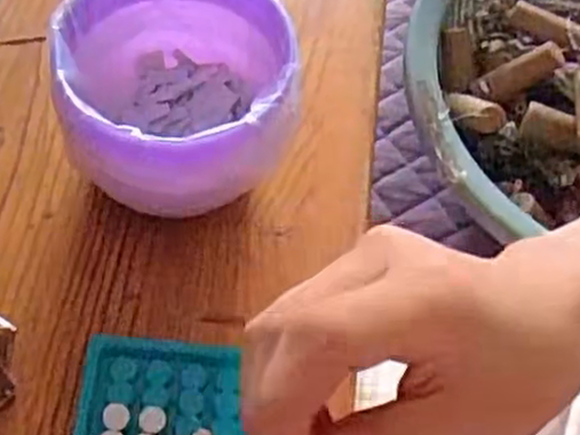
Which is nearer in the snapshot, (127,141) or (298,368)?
(298,368)

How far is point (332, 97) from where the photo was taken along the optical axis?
1.470 feet

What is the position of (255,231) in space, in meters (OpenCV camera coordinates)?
(-0.018, 0.007, 0.399)

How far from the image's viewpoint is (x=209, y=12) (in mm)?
386

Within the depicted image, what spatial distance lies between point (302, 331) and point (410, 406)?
1.83 inches

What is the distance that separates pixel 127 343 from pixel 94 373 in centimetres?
1.9

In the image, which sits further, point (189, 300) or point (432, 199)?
point (432, 199)

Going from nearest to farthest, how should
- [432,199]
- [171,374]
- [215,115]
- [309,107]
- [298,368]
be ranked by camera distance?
[298,368], [171,374], [215,115], [309,107], [432,199]

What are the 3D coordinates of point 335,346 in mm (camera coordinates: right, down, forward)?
(10, 30, 189)

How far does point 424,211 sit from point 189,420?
0.842 ft

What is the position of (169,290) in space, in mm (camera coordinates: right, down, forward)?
(-58, 35, 379)

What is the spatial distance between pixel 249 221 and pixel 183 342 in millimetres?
73

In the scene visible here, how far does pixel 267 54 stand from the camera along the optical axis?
0.396 m

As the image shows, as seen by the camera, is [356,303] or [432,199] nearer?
[356,303]

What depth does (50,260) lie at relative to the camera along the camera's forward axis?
376 millimetres

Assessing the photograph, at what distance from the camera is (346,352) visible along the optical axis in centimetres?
19.1

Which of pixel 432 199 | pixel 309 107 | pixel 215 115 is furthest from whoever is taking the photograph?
pixel 432 199

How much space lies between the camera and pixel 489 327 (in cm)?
21.4

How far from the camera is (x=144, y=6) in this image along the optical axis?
0.379 meters

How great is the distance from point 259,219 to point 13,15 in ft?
0.666

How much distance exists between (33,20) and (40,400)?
237mm

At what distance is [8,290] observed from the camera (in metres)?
0.366

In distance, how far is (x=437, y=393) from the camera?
0.221 metres
